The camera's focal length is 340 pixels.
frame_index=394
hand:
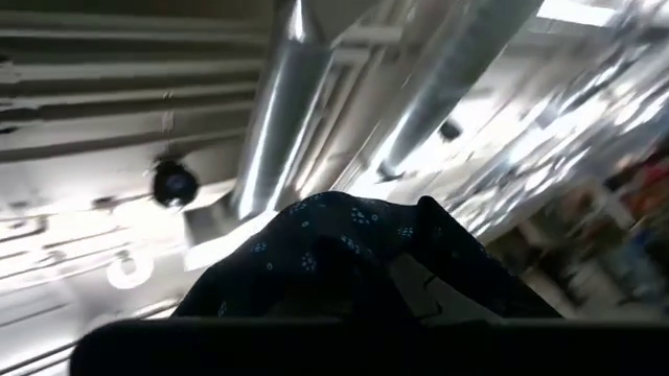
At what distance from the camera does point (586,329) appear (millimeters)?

35

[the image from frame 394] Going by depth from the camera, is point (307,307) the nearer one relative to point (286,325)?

No.

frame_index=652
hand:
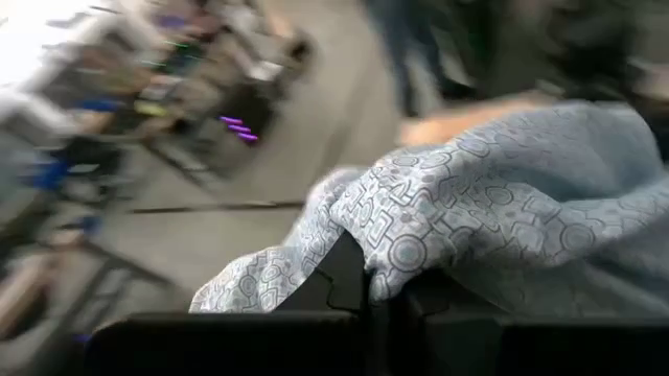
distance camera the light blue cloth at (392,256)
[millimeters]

75

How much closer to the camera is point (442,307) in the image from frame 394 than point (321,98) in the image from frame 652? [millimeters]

3580

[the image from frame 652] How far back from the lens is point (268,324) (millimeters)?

35

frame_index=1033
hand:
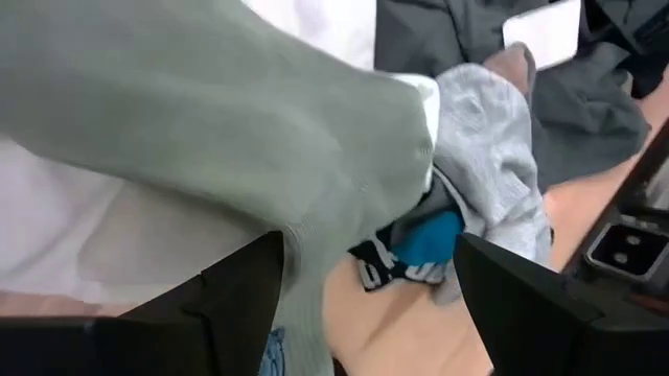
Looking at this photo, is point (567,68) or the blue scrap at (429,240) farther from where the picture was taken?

point (567,68)

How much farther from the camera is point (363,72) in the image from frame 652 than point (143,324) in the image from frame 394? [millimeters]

3397

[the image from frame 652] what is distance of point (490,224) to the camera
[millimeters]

86

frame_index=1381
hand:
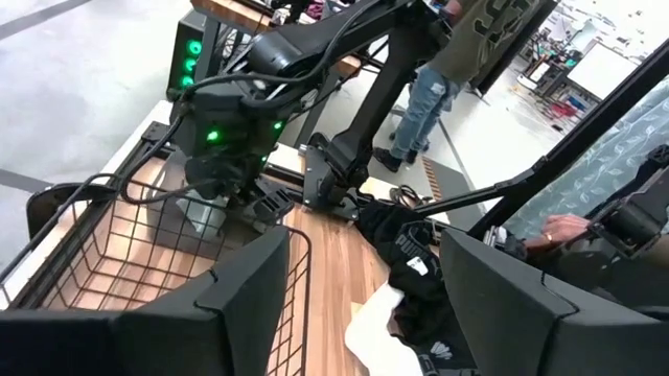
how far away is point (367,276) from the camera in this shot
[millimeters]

666

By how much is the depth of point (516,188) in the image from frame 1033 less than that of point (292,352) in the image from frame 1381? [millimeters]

293

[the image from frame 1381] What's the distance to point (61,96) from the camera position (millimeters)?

1868

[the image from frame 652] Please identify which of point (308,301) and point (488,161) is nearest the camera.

point (308,301)

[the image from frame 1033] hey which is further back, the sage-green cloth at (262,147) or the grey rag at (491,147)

grey rag

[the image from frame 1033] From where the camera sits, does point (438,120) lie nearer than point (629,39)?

Yes.

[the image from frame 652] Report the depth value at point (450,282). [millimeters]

70

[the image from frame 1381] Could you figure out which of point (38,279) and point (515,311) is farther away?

point (38,279)

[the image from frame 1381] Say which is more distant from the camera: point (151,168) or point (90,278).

point (151,168)

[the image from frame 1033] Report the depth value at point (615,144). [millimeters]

270

